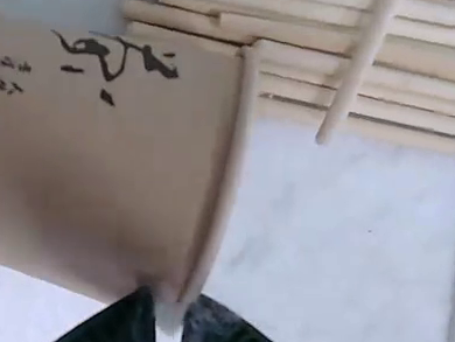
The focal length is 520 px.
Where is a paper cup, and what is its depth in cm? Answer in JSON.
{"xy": [21, 169], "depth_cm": 12.5}
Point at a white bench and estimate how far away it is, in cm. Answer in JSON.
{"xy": [361, 239], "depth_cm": 18.8}
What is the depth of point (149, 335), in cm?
12.8
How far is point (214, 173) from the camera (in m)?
0.124
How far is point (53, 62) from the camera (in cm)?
12.5
